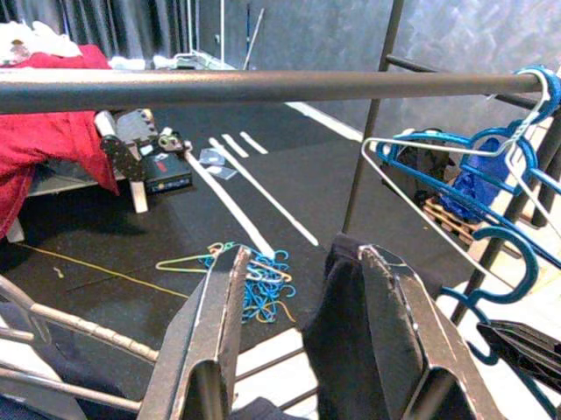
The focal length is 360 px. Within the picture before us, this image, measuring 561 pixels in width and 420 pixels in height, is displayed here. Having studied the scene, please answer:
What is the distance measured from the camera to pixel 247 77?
0.614 ft

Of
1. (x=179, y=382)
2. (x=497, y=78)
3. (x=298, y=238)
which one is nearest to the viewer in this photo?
(x=179, y=382)

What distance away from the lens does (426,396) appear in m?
0.068

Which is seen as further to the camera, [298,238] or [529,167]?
[298,238]

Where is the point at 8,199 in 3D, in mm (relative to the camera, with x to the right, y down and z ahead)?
(-828, -25, 1054)

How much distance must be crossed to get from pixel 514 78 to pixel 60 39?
5.854ft

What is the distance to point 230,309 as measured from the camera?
0.268 feet

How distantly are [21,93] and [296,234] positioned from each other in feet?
4.608

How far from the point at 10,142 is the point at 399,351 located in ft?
4.276

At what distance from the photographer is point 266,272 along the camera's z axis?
4.288 feet

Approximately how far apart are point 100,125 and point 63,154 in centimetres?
14.1

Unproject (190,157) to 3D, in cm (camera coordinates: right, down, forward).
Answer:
(-53.3, -27.9, 197.6)

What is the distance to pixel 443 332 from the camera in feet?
0.244

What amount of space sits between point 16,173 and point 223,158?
42.27 inches

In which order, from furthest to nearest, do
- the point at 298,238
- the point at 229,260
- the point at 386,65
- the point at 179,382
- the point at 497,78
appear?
1. the point at 298,238
2. the point at 386,65
3. the point at 497,78
4. the point at 229,260
5. the point at 179,382

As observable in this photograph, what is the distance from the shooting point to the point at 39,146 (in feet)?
3.512

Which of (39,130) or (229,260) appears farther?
(39,130)

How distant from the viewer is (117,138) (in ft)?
3.535

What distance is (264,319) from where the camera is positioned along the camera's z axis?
1.159 meters

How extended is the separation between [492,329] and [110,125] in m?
1.188

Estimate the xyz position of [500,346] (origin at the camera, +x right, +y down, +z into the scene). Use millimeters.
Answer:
(161, 104, 271)

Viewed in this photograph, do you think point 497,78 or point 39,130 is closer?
point 497,78

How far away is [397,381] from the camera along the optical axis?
0.250 ft
